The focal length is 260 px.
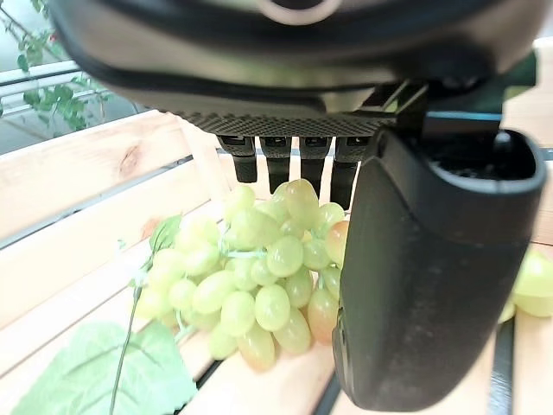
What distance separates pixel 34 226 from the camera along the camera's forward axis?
0.250 metres

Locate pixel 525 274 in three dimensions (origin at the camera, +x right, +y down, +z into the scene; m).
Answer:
(0.122, 0.030, 0.139)

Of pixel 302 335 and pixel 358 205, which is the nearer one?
pixel 358 205

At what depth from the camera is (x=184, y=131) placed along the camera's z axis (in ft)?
1.112

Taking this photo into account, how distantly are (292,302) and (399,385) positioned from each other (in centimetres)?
8.0

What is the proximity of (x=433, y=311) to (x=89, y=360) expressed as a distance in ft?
0.673

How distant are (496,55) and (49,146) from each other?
0.341 m

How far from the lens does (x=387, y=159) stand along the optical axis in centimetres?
6.0

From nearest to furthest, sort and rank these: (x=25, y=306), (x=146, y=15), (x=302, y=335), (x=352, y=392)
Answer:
(x=146, y=15)
(x=352, y=392)
(x=302, y=335)
(x=25, y=306)

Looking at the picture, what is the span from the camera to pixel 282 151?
12.4 cm

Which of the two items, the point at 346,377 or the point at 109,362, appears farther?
the point at 109,362

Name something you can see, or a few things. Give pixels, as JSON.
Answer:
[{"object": "grapes", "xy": [258, 276]}]

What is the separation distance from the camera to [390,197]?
0.060m

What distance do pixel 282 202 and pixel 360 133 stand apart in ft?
0.232

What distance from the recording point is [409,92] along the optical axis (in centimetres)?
5.6

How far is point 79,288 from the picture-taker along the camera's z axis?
26.5 centimetres

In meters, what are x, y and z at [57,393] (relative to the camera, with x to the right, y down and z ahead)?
(-0.147, 0.110, 0.163)

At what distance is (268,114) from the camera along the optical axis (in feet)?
0.215
